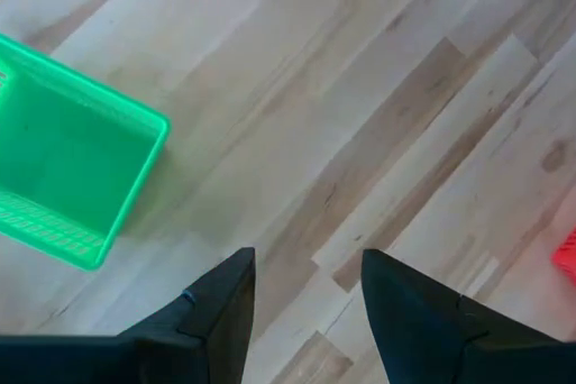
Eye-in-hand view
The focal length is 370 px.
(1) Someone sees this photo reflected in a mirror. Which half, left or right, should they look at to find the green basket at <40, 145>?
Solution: right
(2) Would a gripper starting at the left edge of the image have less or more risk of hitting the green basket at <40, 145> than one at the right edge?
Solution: more
